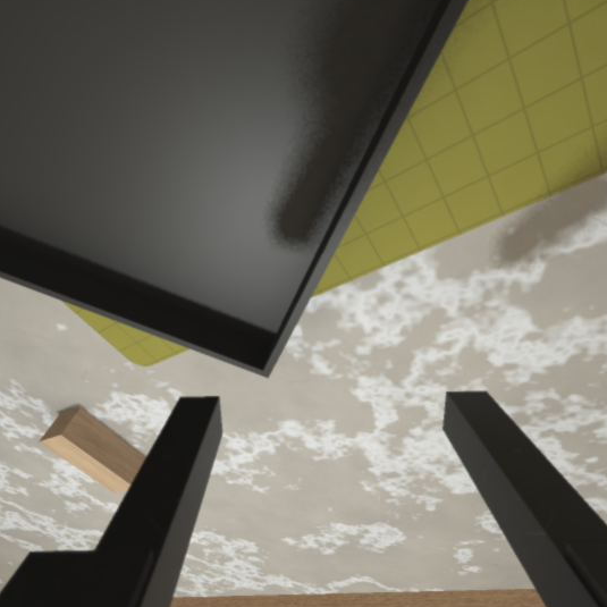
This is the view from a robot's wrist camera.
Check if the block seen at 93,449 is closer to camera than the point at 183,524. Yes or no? no
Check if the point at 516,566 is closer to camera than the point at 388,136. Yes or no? no
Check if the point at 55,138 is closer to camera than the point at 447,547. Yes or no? yes
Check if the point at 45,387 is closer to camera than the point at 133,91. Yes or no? no
